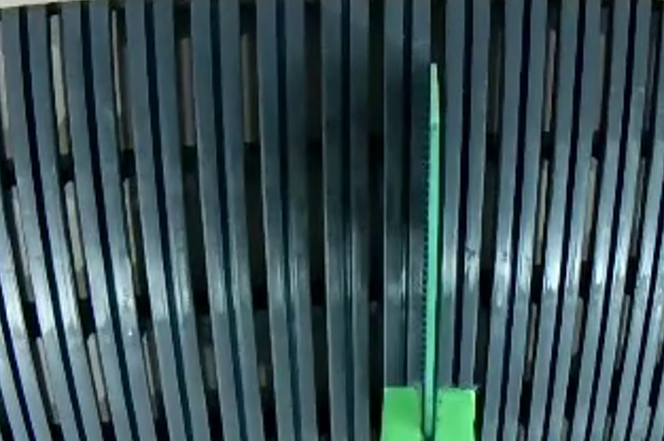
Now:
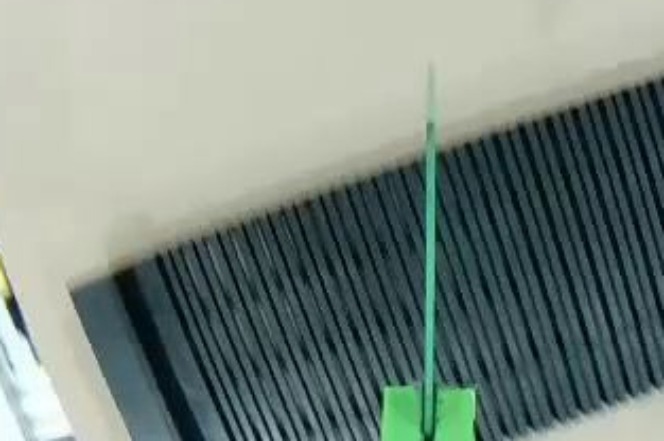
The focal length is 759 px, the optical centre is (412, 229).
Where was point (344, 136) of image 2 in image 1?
out of view
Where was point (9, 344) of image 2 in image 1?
out of view
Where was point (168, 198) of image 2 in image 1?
out of view
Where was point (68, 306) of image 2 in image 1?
out of view
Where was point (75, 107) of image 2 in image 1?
out of view
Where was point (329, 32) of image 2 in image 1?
out of view
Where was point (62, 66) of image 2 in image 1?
out of view
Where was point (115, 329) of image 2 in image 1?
out of view
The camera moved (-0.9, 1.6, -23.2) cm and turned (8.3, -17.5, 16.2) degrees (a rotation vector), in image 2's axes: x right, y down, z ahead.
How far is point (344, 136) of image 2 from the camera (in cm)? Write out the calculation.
Match in image 1: out of view, so can't triangulate
Estimated depth ≈ 43.9 cm
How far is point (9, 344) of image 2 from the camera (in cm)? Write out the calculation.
Match in image 1: out of view, so can't triangulate
Estimated depth ≈ 59.5 cm
